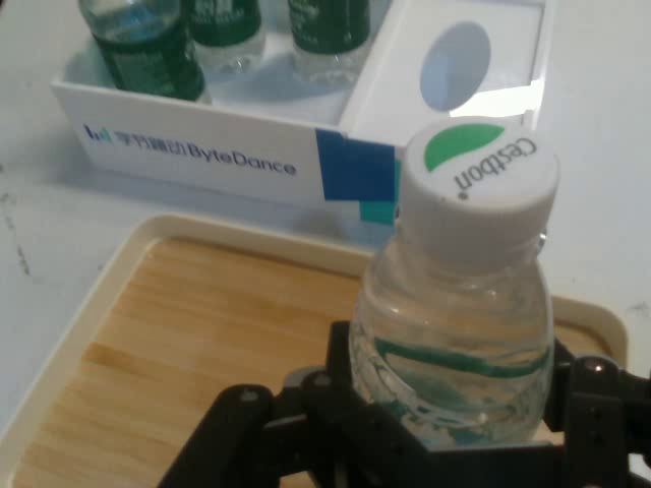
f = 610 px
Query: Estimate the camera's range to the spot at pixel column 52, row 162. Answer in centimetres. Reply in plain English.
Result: The spot at pixel column 52, row 162 has a depth from the camera of 46.4 centimetres.
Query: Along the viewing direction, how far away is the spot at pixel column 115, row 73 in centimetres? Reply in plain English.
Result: The depth of the spot at pixel column 115, row 73 is 40.6 centimetres.
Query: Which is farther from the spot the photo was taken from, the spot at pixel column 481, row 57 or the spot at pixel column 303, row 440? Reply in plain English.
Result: Of the spot at pixel column 481, row 57 and the spot at pixel column 303, row 440, the more remote from the camera is the spot at pixel column 481, row 57.
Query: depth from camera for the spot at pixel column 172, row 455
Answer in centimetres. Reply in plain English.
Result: The depth of the spot at pixel column 172, row 455 is 32.6 centimetres.
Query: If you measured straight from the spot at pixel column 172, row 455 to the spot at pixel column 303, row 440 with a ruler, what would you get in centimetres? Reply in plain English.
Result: distance from the spot at pixel column 172, row 455 to the spot at pixel column 303, row 440 is roughly 22.0 centimetres
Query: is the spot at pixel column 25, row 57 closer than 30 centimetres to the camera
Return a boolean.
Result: false
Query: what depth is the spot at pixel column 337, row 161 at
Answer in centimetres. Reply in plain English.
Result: Measured from the camera, the spot at pixel column 337, row 161 is 37.0 centimetres away.
